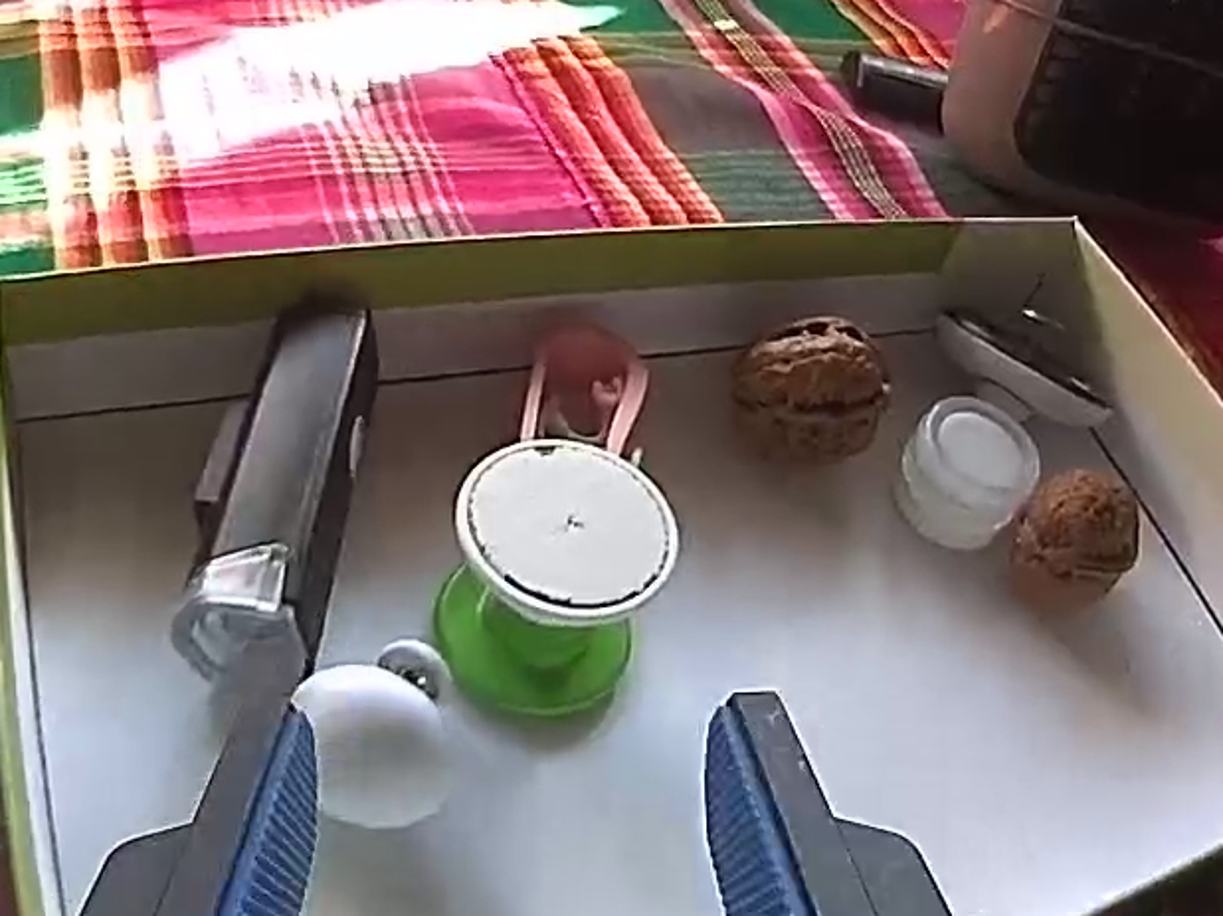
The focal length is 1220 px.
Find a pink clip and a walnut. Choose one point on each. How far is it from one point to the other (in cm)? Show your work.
Pink clip: at (590, 388), depth ≈ 22.5 cm
Walnut: at (814, 394), depth ≈ 22.7 cm
Gap across the image ≈ 4.3 cm
Depth gap = 22.7 - 22.5 = 0.2 cm
Distance = √(gap across the image² + depth gap²) = √(4.3² + 0.2²) = 4.3 cm
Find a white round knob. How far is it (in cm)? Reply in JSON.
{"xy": [373, 744], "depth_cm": 16.4}
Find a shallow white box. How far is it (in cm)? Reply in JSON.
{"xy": [1220, 444], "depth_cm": 23.3}
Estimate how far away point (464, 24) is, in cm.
34.5
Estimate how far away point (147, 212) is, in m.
0.26
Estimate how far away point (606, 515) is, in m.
0.18
